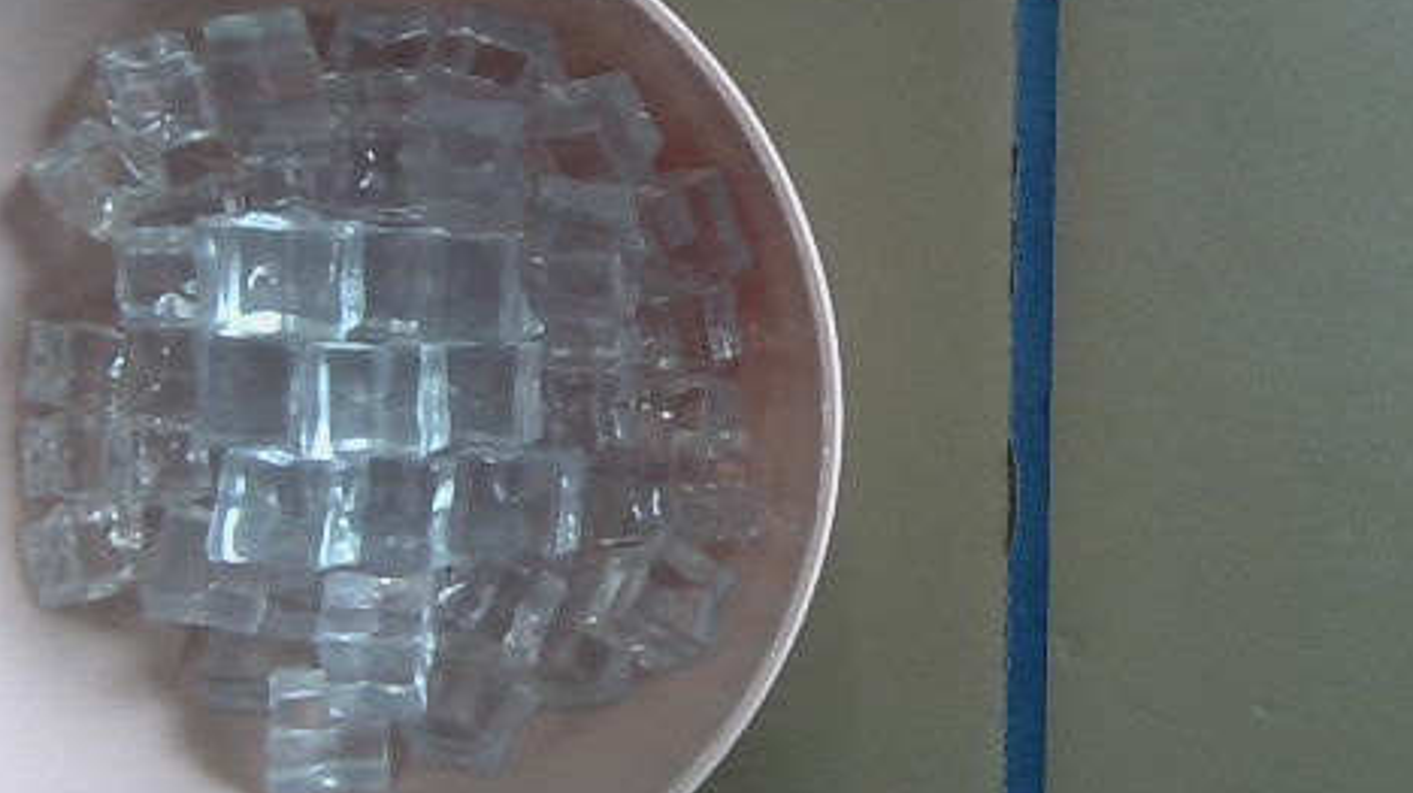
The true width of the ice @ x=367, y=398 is 3 cm.
